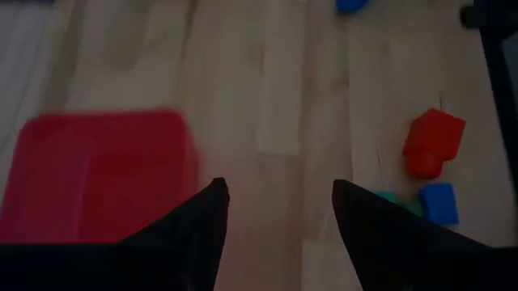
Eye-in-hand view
The longest visible dimension of the red block at pixel (432, 144) is sixty-one millimetres.
